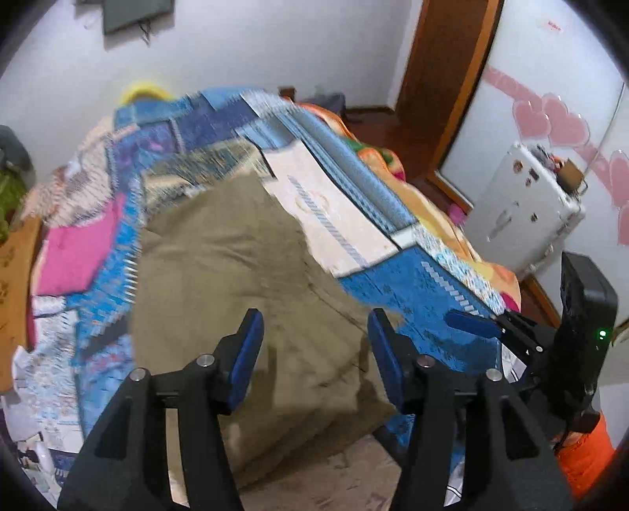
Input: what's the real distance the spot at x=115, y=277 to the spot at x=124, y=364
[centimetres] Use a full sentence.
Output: The distance separating the spot at x=115, y=277 and the spot at x=124, y=364 is roughly 12.1 cm.
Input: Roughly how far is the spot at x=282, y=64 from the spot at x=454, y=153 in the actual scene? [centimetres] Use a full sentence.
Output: The spot at x=282, y=64 and the spot at x=454, y=153 are 125.2 cm apart.
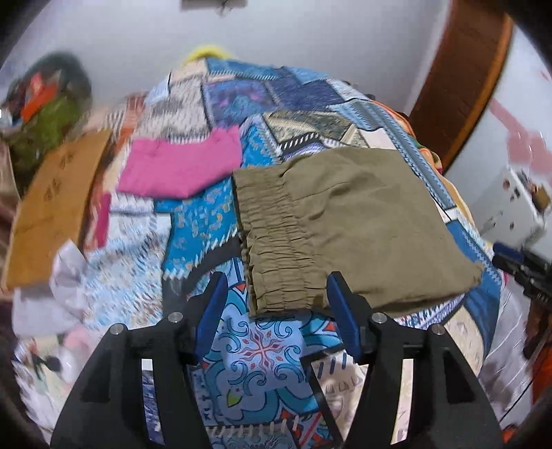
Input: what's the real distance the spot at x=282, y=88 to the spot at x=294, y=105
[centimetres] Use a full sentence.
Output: The distance separating the spot at x=282, y=88 and the spot at x=294, y=105 is roughly 13.0 cm.
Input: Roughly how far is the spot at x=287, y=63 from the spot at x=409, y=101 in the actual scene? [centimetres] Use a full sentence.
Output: The spot at x=287, y=63 and the spot at x=409, y=101 are 157.0 cm apart.
